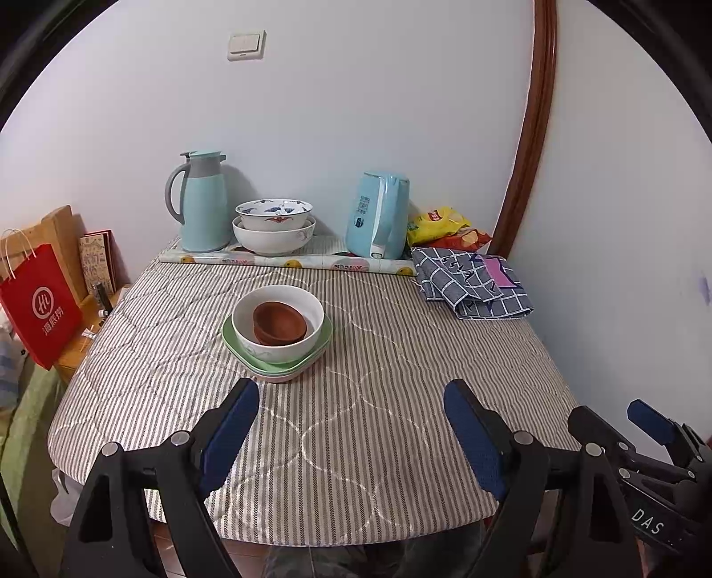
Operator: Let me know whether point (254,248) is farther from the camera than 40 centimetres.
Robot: Yep
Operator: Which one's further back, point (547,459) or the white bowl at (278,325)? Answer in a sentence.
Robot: Of the pair point (547,459) and the white bowl at (278,325), the one farther out is the white bowl at (278,325).
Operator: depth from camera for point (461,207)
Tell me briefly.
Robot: Point (461,207) sits 72.9 centimetres from the camera.
